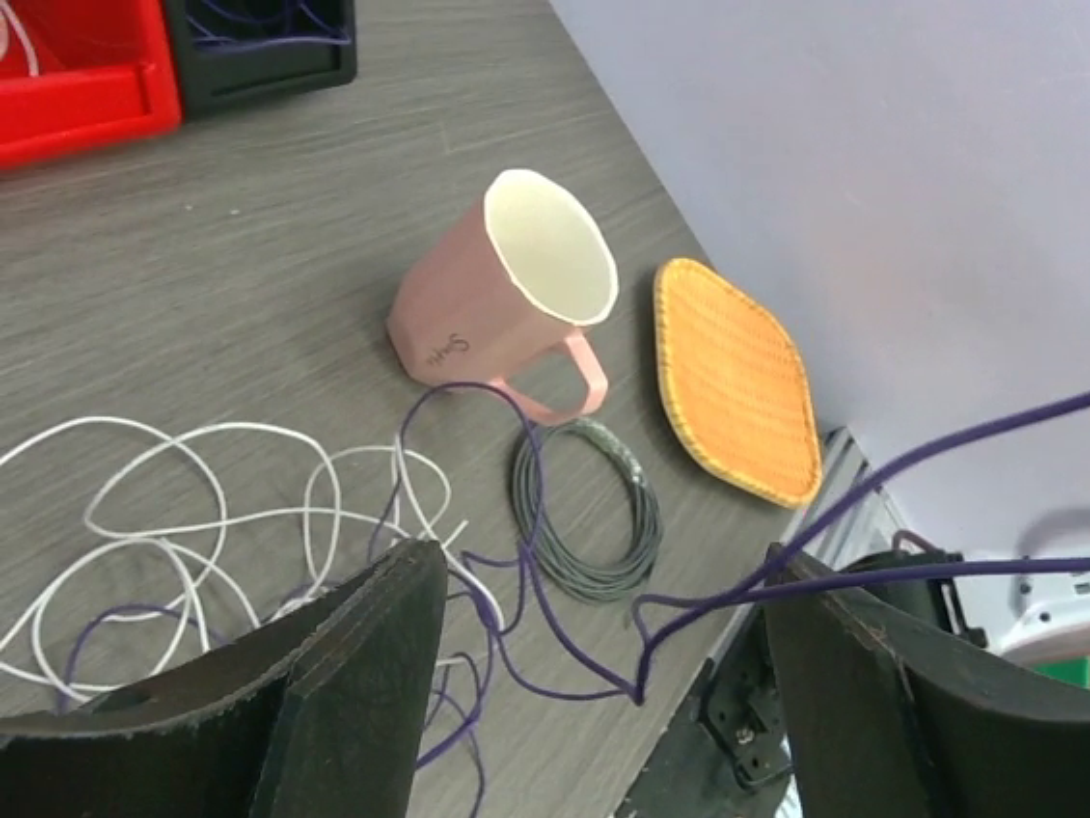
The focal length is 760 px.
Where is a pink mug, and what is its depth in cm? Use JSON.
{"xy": [508, 290], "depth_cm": 34.0}
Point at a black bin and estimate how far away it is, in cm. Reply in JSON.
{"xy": [242, 53], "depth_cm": 35.7}
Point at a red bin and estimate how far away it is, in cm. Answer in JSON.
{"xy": [101, 87], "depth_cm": 30.6}
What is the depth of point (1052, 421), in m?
0.702
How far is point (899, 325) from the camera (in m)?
0.716
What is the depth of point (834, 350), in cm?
75.7
